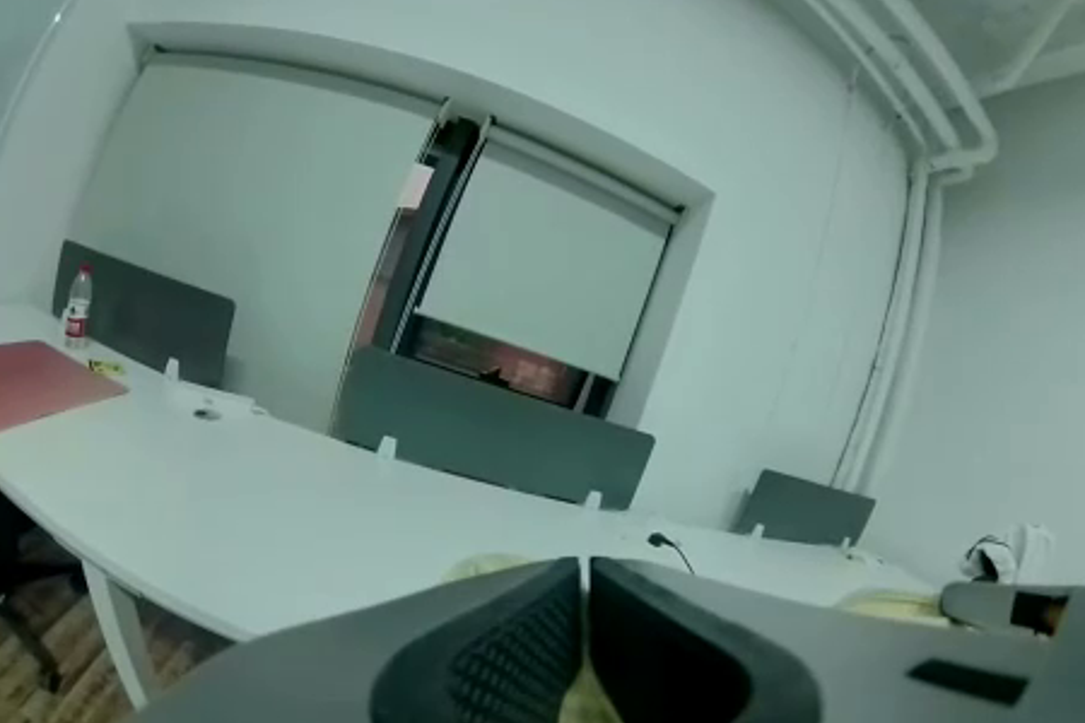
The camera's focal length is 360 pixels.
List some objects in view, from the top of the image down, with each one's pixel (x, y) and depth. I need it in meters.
- white window blind: [536, 256], 1.081 m
- white pipe: [886, 365], 1.307 m
- dark gray desk divider: [440, 418], 0.826 m
- dark gray desk divider: [789, 507], 1.146 m

